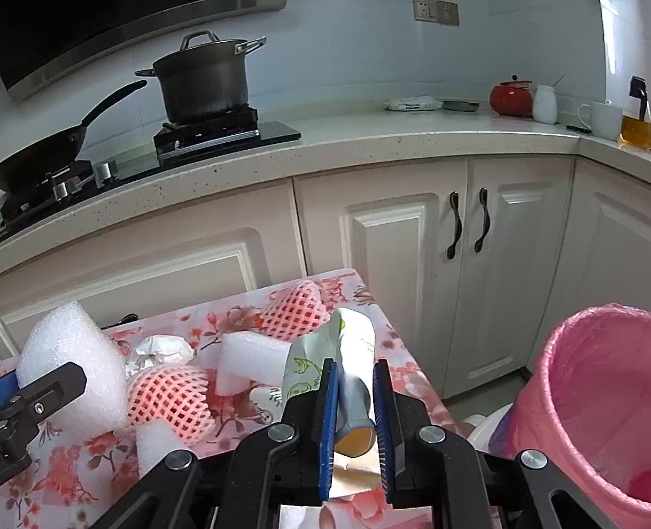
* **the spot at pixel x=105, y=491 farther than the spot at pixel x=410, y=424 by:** 0.132 metres.
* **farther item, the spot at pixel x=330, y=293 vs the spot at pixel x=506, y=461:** The spot at pixel x=330, y=293.
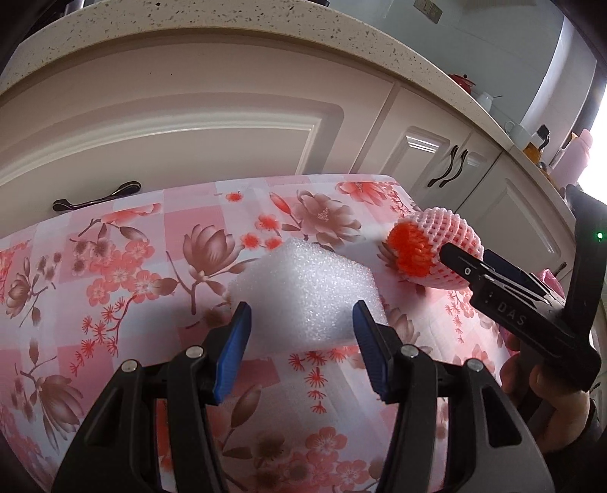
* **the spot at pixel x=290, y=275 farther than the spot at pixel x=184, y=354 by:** 0.044 metres.
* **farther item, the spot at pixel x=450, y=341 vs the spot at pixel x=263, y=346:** The spot at pixel x=450, y=341.
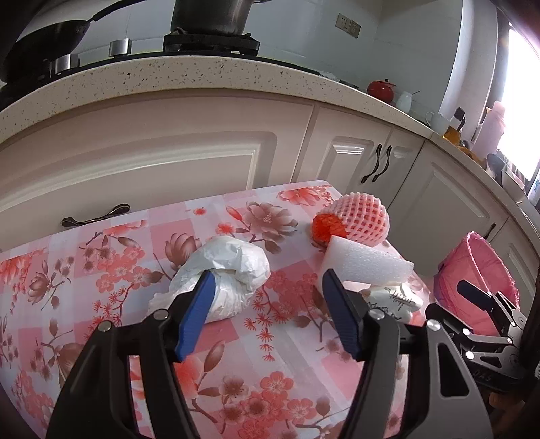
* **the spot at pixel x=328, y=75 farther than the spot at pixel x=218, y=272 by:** 0.570 metres.
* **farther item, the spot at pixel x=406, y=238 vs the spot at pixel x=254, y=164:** The spot at pixel x=406, y=238.
